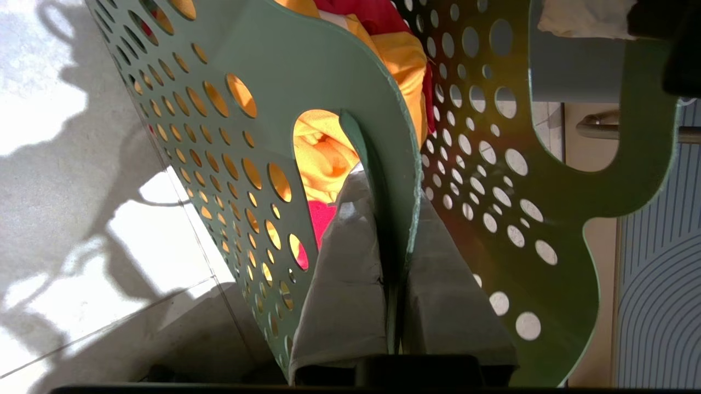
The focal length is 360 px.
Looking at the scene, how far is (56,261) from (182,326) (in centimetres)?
16.1

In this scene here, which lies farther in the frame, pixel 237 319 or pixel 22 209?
pixel 237 319

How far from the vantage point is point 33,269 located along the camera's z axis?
0.376m

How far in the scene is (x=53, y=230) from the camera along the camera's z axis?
0.382m

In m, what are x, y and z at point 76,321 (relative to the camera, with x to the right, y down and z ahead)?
(-0.316, 0.139, 0.402)

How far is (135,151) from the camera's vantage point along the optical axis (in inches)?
16.40

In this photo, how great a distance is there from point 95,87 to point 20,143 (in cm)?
9.2

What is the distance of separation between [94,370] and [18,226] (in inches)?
7.40

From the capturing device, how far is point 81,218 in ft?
1.295

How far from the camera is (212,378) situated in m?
0.497

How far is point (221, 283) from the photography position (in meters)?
0.488

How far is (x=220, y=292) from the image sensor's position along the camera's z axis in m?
0.488

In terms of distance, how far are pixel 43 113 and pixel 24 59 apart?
53 mm

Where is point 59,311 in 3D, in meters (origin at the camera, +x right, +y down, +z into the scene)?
(-0.327, 0.125, 0.392)

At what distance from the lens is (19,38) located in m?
0.352

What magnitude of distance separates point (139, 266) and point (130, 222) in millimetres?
56

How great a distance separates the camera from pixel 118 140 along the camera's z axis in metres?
0.406

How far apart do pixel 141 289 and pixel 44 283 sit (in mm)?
94

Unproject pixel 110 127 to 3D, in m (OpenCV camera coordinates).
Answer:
(-0.275, -0.084, 0.400)
